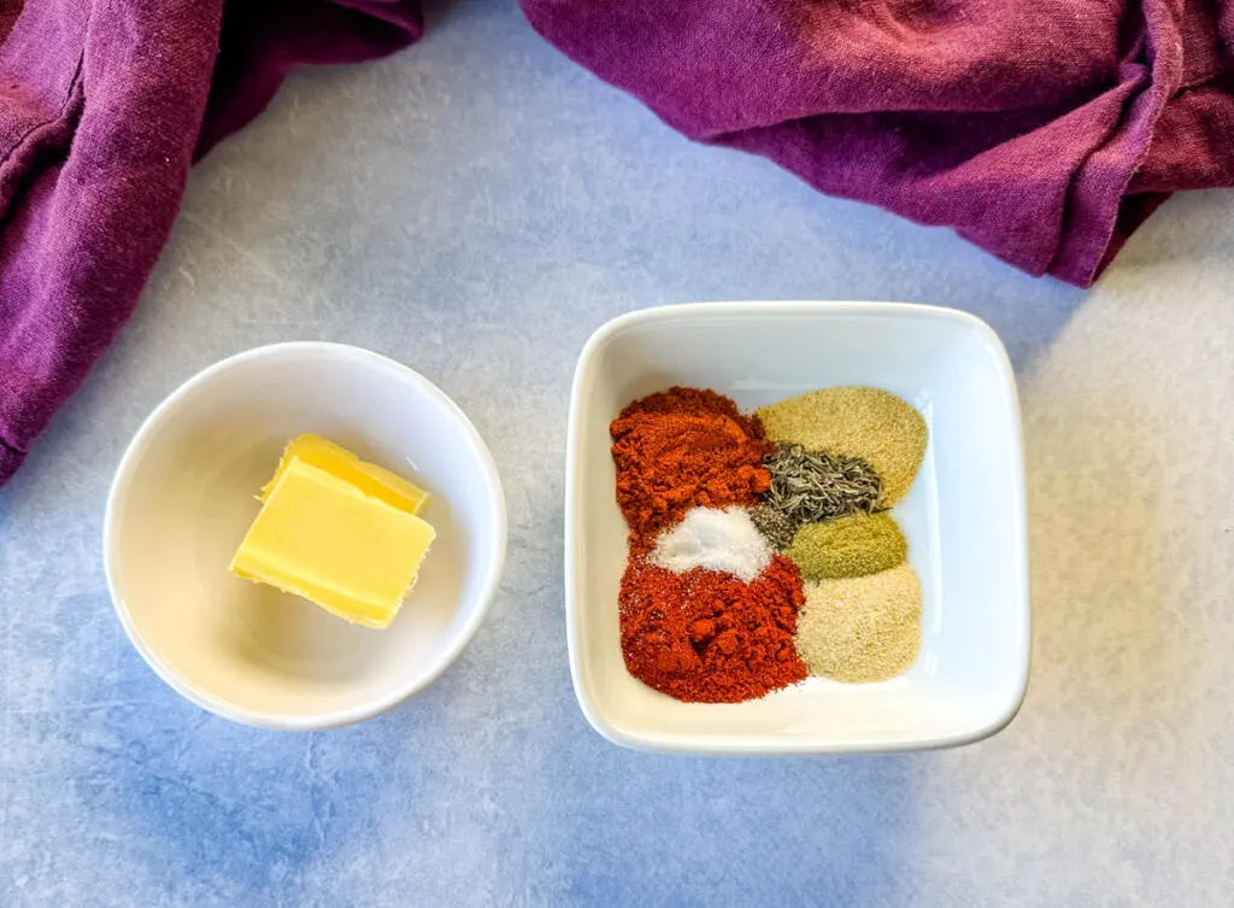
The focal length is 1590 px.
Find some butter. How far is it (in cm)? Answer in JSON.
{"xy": [335, 538], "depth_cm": 35.1}
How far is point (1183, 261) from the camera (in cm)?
39.3
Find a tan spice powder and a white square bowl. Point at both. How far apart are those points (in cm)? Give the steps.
Tan spice powder: pixel (856, 432), depth ~ 37.7 cm
White square bowl: pixel (932, 521), depth ~ 38.2 cm
Offset in the image plane ~ 2.9 cm
Depth offset = 38.2 - 37.7 = 0.5 cm
Straight-line distance = sqrt(offset in the image plane**2 + depth offset**2) = sqrt(2.9**2 + 0.5**2) = 2.9 cm
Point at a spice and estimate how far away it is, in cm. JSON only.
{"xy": [711, 632], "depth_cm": 36.1}
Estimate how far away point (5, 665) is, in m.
0.379
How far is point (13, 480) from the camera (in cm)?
38.2
